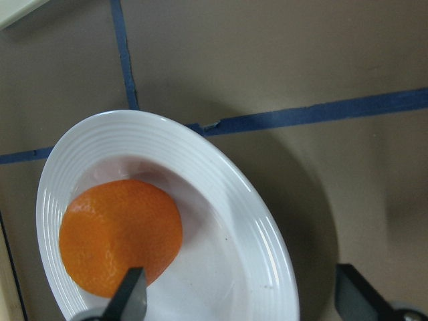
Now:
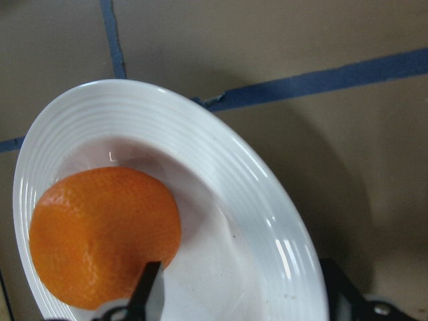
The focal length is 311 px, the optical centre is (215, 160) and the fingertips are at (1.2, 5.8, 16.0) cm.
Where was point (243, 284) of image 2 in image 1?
[233, 278]
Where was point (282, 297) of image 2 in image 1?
[263, 288]
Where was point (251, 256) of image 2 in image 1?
[239, 255]
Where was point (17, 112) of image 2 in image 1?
[37, 127]
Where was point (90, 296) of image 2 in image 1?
[110, 286]
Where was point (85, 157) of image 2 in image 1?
[103, 171]
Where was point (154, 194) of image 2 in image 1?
[161, 203]
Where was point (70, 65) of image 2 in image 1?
[89, 90]
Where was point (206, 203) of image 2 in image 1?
[204, 211]
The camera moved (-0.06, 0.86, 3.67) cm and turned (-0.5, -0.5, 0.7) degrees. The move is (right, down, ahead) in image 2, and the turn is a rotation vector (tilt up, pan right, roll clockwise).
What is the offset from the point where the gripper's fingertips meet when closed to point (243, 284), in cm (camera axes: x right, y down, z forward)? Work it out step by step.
Match in image 1: (233, 278)
Lens distortion: small
Corrected for the turn = (233, 278) rotated by (0.5, 0.5, -0.7) degrees = (237, 275)
Parallax in y = 275 − 284 = -9 px, too small to triangulate
Estimated depth ≈ 17.2 cm
Right of the camera = (x − centre x) × depth ÷ focal length = (243 − 215) × 17.2 ÷ 311 = 1.5 cm
Down from the camera = (y − centre y) × depth ÷ focal length = (284 − 160) × 17.2 ÷ 311 = 6.9 cm
From the fingertips = (right, down, depth) − fingertips = (1.5, 6.9, 17.2) − (1.2, 5.8, 16.0) = (0.3, 1.1, 1.2) cm
If I closed now, would that point be between the fingertips? maybe
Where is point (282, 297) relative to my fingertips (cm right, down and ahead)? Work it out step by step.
Match in image 1: (263, 288)
Lens distortion: small
Corrected for the turn = (263, 288) rotated by (0.5, 0.5, -0.7) degrees = (267, 284)
Parallax in x = 267 − 282 = -15 px
Pixels from centre = 267 − 215 = 52 px
Depth = (focal length × move right − pixels from centre × move ahead) ÷ parallax = (311 × (-0.06) − 52 × 3.67) ÷ (-15) = (-18.66 − 190.84) ÷ (-15) = -209.5 ÷ (-15) = 14.0 cm
Right of the camera = (x − centre x) × depth ÷ focal length = (282 − 215) × 14.0 ÷ 311 = 3.0 cm
Down from the camera = (y − centre y) × depth ÷ focal length = (297 − 160) × 14.0 ÷ 311 = 6.2 cm
From the fingertips = (right, down, depth) − fingertips = (3.0, 6.2, 14.0) − (1.2, 5.8, 16.0) = (1.8, 0.4, -2.0) cm
If I closed now, would that point be between the fingertips? yes
